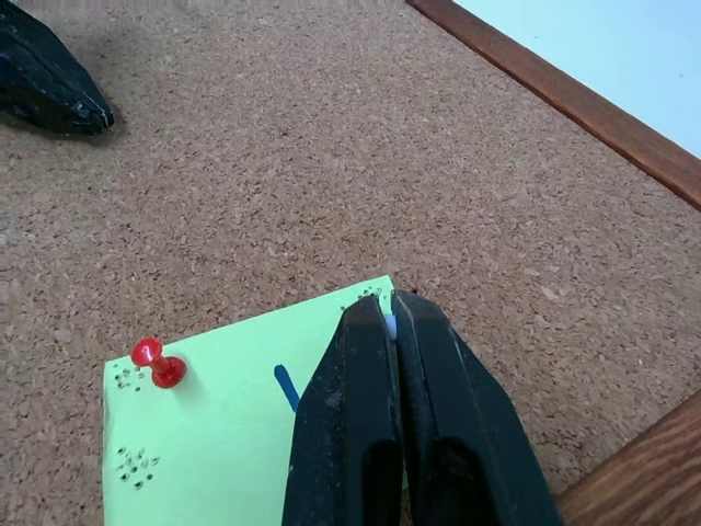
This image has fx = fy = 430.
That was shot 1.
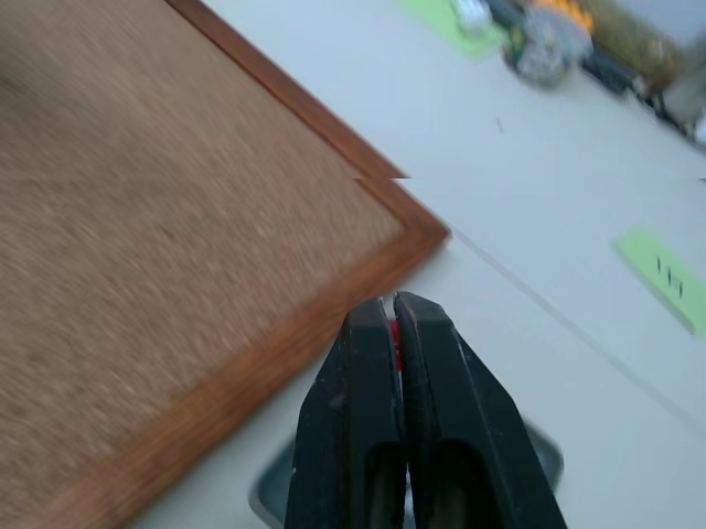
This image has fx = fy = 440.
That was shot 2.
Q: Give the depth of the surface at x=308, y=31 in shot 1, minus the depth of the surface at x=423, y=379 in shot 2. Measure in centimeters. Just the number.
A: 12.8
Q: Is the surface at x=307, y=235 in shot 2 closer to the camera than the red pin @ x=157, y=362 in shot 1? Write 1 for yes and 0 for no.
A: 0
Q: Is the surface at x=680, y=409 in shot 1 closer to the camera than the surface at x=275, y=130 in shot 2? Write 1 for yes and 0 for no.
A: 1
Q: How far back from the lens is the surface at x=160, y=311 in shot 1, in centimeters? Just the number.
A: 11.4
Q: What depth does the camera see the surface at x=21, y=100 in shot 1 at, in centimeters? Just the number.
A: 14.5
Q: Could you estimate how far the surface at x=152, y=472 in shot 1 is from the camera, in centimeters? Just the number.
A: 9.1
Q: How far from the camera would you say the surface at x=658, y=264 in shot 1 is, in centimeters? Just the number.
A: 12.3
